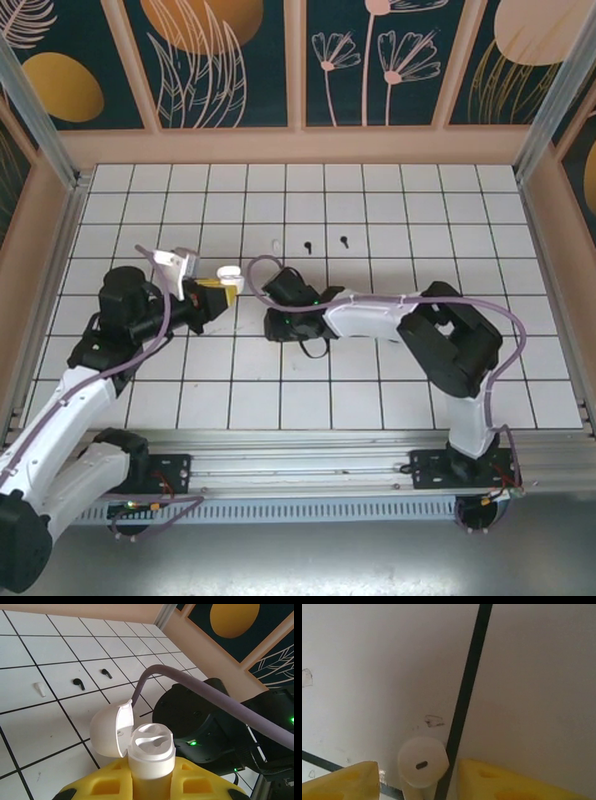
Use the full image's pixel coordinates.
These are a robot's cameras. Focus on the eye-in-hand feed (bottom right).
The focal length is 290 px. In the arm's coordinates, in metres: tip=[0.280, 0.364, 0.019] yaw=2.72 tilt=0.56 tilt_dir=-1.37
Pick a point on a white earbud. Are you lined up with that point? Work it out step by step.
White earbud: at (423, 764)
Where the gripper would land: (418, 775)
Offset right in the picture ~ 0.001 m
Offset up in the picture ~ 0.003 m
Picture right, in the arm's axes = (cos(yaw), sin(yaw)) = (cos(2.72), sin(2.72)) = (-0.912, 0.409)
Picture up, in the arm's axes = (-sin(yaw), cos(yaw)) = (-0.409, -0.912)
Move = offset right * picture right + offset up * picture up = 0.001 * (-0.912, 0.409) + 0.003 * (-0.409, -0.912) = (-0.002, -0.002) m
Goal = tip + move = (0.280, 0.364) + (-0.002, -0.002) = (0.278, 0.362) m
Length of the move = sqrt((-0.002)**2 + (-0.002)**2) = 0.003 m
Lined up (within 0.02 m)? 0.003 < 0.02, so yes
